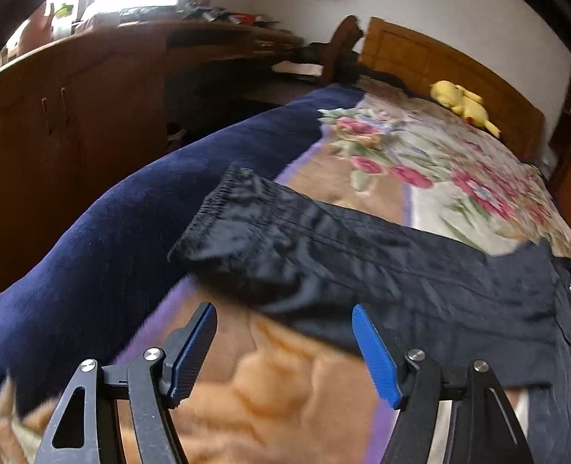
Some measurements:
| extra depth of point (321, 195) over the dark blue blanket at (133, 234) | 0.104 m. |
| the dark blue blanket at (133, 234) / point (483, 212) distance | 0.486 m. |
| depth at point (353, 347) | 0.130 m. |
